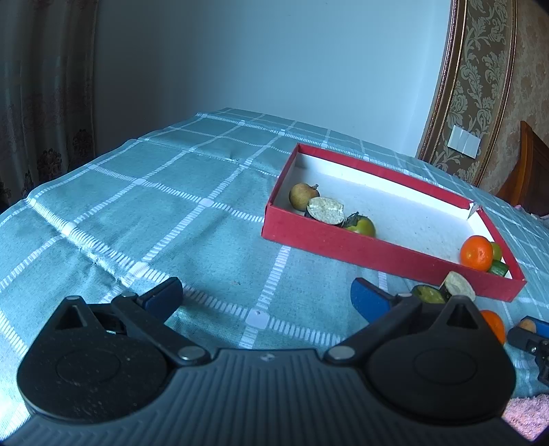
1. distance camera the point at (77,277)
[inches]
Maybe 5.7 in.
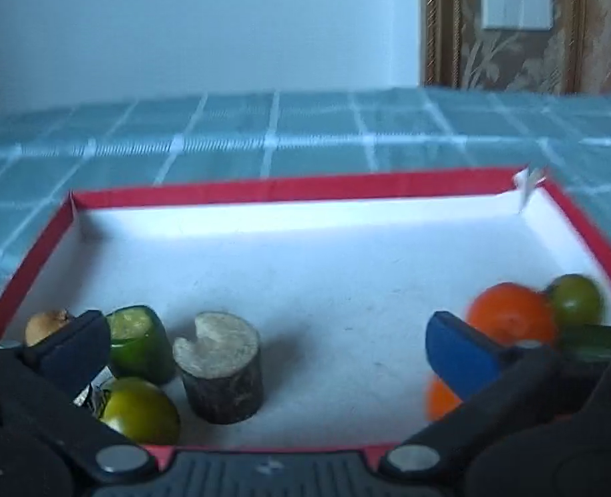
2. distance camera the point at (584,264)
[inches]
Maybe 10.3 in.
